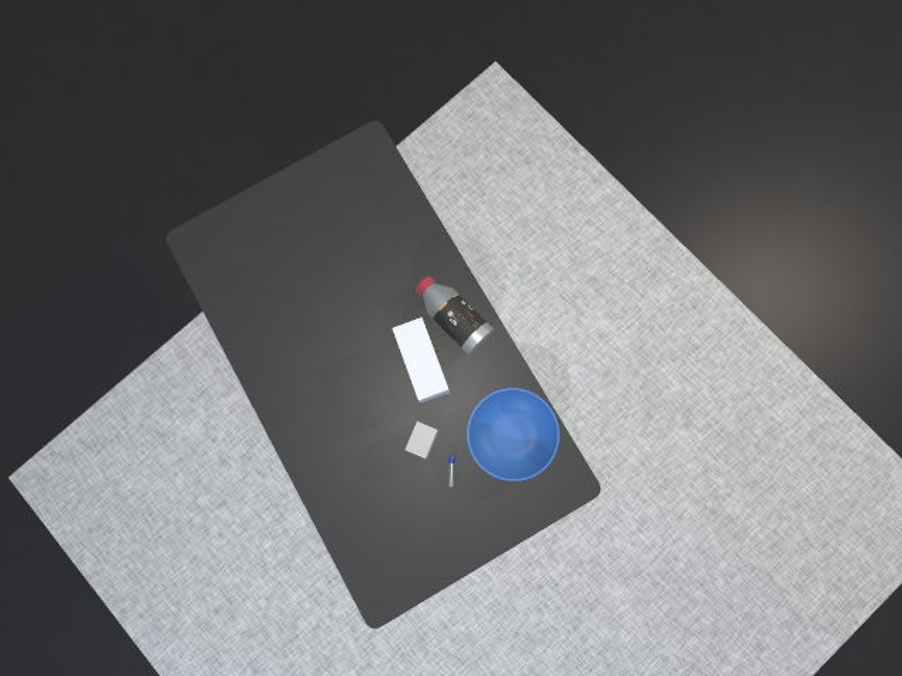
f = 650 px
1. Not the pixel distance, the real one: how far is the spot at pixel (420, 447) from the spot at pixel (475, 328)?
18.9 cm.
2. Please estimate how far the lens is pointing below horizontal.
80 deg.
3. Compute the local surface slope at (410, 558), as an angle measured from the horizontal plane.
0 deg.
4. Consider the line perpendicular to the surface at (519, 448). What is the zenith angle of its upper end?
1 deg.
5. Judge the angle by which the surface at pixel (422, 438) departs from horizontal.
1 deg.
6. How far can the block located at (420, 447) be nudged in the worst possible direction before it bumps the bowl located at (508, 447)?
4.3 cm.
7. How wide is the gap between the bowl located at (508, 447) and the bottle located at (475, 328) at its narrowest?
6.8 cm.
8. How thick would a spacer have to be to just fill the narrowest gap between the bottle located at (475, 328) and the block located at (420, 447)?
12.1 cm.
